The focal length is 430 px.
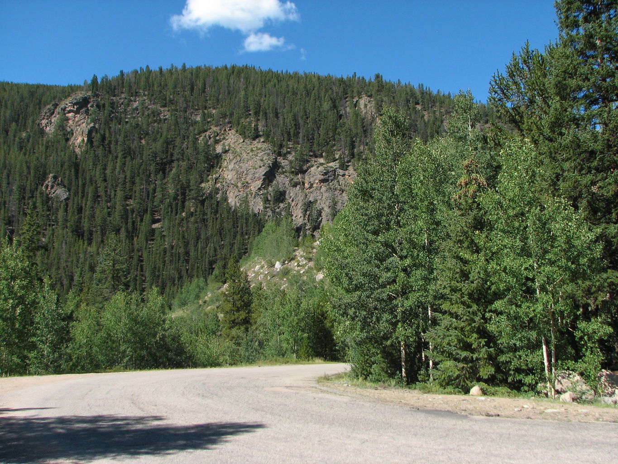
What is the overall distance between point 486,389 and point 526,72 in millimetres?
18055

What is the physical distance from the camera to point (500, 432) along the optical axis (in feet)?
26.0

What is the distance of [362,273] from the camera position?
19.3 meters

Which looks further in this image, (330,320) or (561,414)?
(330,320)

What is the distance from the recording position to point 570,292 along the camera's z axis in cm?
1452

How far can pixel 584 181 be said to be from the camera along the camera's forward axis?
57.3ft

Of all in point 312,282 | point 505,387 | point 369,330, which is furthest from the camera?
point 312,282

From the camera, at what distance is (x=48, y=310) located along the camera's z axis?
28.3m

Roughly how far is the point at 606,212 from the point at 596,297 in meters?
3.72

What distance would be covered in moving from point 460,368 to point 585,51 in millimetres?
15093

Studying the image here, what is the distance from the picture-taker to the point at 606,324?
57.0 feet

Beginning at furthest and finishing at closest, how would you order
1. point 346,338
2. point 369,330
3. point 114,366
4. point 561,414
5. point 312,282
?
point 312,282
point 114,366
point 346,338
point 369,330
point 561,414

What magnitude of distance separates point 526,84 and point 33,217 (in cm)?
5402

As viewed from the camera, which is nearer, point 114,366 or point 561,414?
point 561,414

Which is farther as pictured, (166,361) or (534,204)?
(166,361)

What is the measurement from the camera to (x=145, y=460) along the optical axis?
613 centimetres

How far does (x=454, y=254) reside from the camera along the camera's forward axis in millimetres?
17266

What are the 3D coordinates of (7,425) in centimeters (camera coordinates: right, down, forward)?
(-599, 384, 855)

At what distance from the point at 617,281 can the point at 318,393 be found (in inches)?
474

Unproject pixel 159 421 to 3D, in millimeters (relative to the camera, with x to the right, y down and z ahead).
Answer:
(-3138, 3970, 9055)

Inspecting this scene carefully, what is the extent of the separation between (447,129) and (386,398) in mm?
19679

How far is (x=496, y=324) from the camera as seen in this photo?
1517cm

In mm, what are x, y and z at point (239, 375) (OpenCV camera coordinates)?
(-3485, 7185, 21547)
